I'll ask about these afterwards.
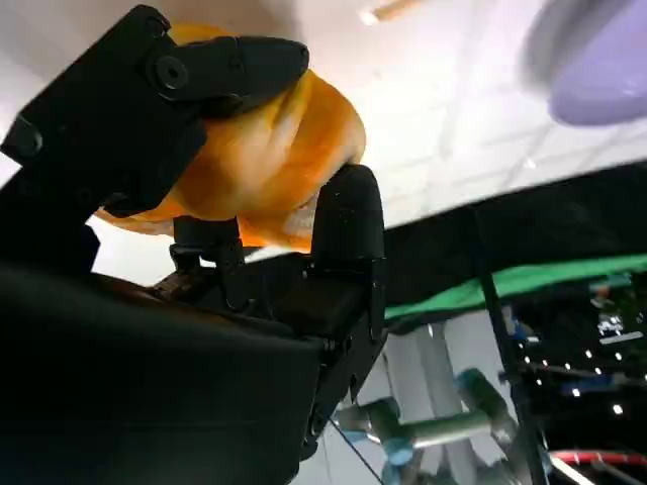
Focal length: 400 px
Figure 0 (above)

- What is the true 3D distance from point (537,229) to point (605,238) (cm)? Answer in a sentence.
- Measured in 3D, the distance from point (537,229) to point (605,238) is 10.2 cm.
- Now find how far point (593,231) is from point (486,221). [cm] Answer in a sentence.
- A string stretched from point (486,221) to point (593,231) would measure 16.7 cm.
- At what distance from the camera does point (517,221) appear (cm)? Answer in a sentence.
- The estimated depth of point (517,221) from the camera is 65.8 cm.
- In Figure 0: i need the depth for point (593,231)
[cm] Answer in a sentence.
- Looking through the camera, point (593,231) is about 63.5 cm away.
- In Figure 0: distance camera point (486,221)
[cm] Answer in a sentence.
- Point (486,221) has a depth from the camera of 66.7 cm.
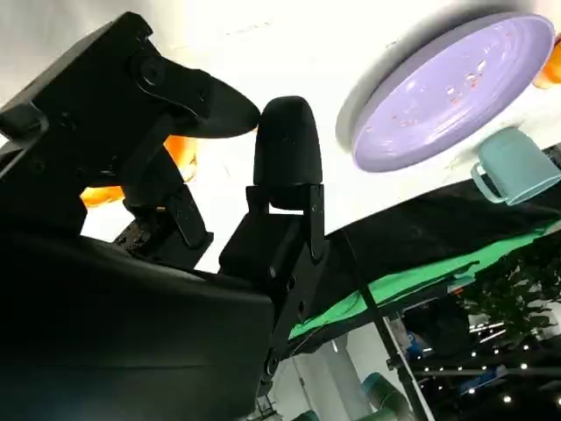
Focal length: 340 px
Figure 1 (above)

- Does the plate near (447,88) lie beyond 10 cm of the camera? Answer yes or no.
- yes
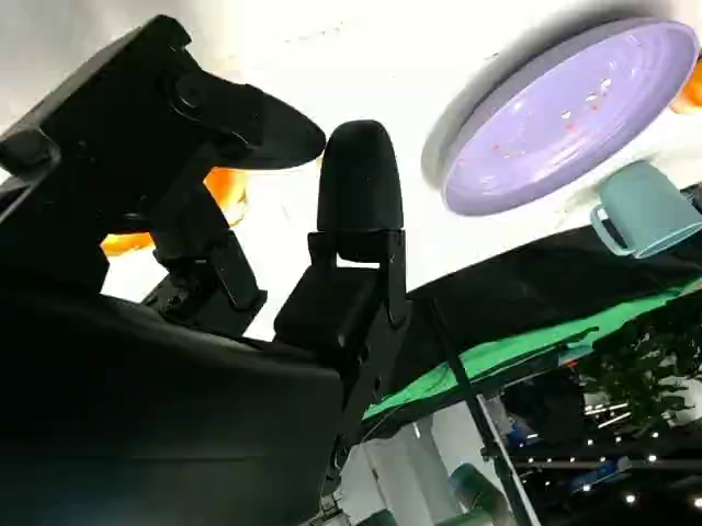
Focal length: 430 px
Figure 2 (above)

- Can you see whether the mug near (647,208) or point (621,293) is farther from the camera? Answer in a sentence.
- In terms of distance to the camera, between the mug near (647,208) and point (621,293) the larger belongs to point (621,293).
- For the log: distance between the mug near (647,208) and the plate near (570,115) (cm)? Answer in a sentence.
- Taking depth into account, the mug near (647,208) and the plate near (570,115) are 19.9 cm apart.
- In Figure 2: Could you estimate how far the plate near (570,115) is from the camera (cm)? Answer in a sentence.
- The plate near (570,115) sits 35.4 cm from the camera.
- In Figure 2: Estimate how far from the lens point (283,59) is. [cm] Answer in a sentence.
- The distance between the lens and point (283,59) is 21.8 cm.
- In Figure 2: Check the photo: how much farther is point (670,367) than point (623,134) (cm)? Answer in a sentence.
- Relative to the camera, point (670,367) is deeper than point (623,134) by 124.5 cm.
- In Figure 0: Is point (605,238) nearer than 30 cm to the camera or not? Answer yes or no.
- no
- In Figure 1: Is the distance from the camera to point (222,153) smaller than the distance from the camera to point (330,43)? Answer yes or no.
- no
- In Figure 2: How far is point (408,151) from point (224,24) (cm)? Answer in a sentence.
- The real-world distance between point (408,151) and point (224,24) is approximately 15.8 cm.
